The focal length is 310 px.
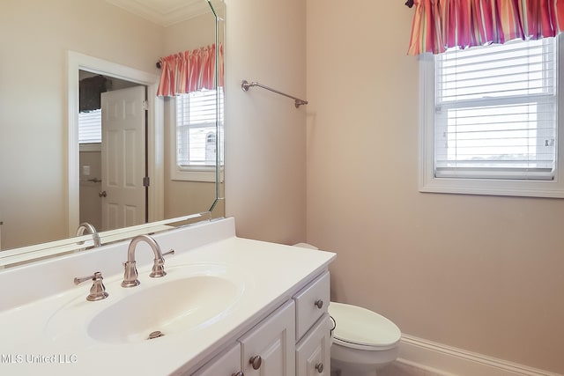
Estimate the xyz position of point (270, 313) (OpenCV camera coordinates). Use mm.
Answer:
(-30, 339, 828)

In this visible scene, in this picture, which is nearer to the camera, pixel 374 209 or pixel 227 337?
pixel 227 337

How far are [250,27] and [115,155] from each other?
1.00 meters

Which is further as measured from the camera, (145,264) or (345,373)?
(345,373)

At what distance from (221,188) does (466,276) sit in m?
1.40

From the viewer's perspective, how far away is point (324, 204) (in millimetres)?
2064

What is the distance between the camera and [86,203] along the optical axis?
0.95m

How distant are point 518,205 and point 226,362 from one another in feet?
5.25

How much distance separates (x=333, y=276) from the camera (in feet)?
6.74

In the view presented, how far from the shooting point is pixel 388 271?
1.88 metres

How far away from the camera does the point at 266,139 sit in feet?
5.61

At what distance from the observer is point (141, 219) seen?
113 cm

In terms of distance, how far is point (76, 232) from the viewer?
93 cm

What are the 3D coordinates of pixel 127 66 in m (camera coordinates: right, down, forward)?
(-0.54, -0.42, 1.06)

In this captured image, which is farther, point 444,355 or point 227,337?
point 444,355

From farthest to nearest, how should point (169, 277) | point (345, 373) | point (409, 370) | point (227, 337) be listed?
point (409, 370) > point (345, 373) > point (169, 277) > point (227, 337)

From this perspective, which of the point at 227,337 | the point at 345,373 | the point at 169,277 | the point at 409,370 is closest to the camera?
the point at 227,337

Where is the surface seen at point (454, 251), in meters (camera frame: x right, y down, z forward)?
(0.96, 0.35, 1.69)

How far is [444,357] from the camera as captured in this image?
172 cm

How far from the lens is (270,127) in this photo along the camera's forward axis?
1.73 m

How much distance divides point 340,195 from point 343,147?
12.4 inches

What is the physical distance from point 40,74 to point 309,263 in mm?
995

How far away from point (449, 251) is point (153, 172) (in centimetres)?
158
